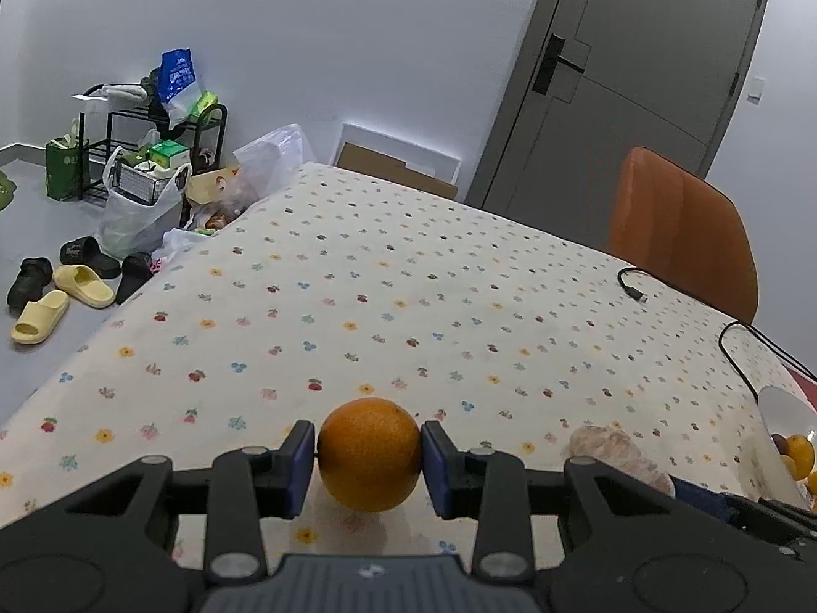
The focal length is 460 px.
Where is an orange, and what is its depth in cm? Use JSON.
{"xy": [369, 454], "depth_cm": 13.3}
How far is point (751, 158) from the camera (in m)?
1.156
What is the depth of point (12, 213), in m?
1.541
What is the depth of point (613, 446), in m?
0.218
